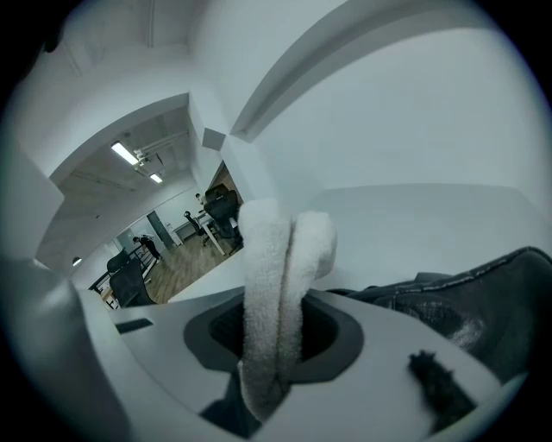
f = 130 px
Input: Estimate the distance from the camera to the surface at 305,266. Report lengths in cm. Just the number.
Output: 8.2
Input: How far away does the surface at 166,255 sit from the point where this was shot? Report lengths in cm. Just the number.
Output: 420.6
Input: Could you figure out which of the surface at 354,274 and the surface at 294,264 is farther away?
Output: surface at 354,274
